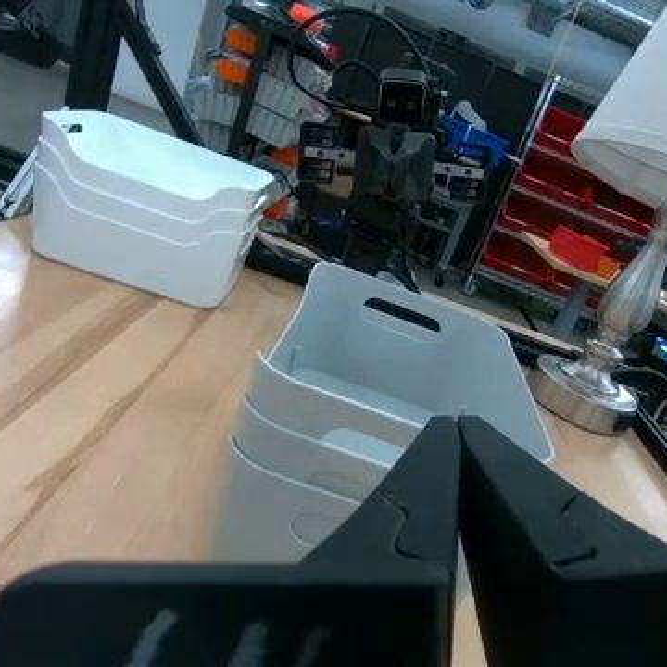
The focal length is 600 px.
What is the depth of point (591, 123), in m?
0.613
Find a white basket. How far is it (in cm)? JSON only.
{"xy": [189, 271], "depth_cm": 54.1}
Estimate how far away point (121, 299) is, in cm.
51.7
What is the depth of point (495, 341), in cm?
39.3
